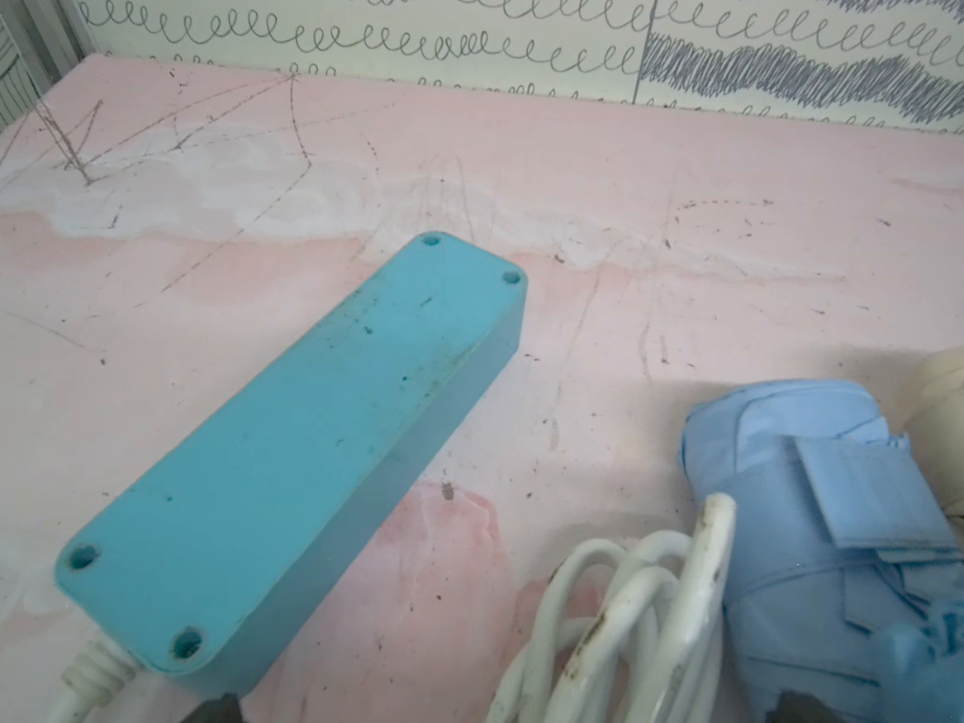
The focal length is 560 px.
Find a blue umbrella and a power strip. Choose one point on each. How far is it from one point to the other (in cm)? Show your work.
Blue umbrella: pixel (833, 526), depth ≈ 13.4 cm
Power strip: pixel (291, 464), depth ≈ 14.7 cm
Offset across the image ≈ 13.7 cm
Depth offset = 14.7 − 13.4 = 1.3 cm
Distance = √(offset across the image² + depth offset²) = √(13.7² + 1.3²) = 13.8 cm
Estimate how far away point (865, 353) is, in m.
0.23
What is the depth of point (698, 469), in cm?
16.4
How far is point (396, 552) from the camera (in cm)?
16.7
